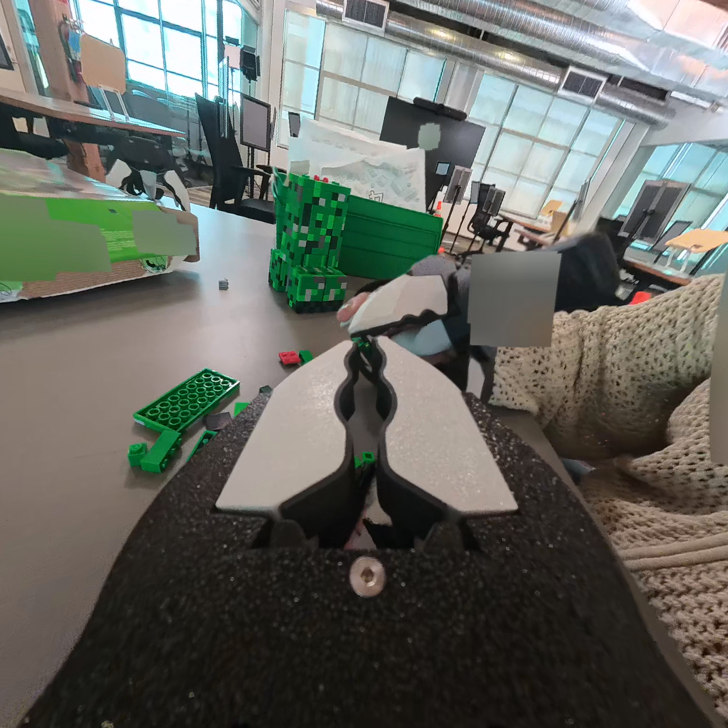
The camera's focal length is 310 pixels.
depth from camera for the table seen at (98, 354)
The camera is 24.1 cm from the table seen at (98, 354).

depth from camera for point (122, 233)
The camera is 31.5 cm from point (122, 233).

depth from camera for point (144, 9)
The camera is 411.7 cm from point (144, 9).

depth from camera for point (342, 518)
The camera is 17.5 cm from point (342, 518).

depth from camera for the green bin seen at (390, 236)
The camera is 52.4 cm from the green bin seen at (390, 236).

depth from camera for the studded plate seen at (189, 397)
The camera is 21.6 cm from the studded plate seen at (189, 397).

